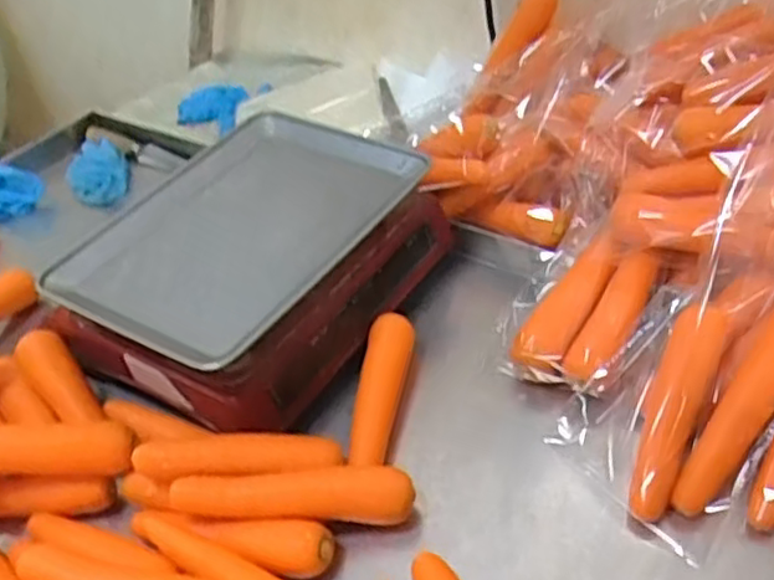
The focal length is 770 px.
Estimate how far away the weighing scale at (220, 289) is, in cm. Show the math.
Edges: (112, 380), (413, 150)
Actual size ≈ 38.3 cm
Size in the image = √((413 - 112)² + (380 - 150)²) = 379 px
Distance from the camera = focal length · actual size / size in the image = 770 · 38.3 / 379 = 77.8 cm
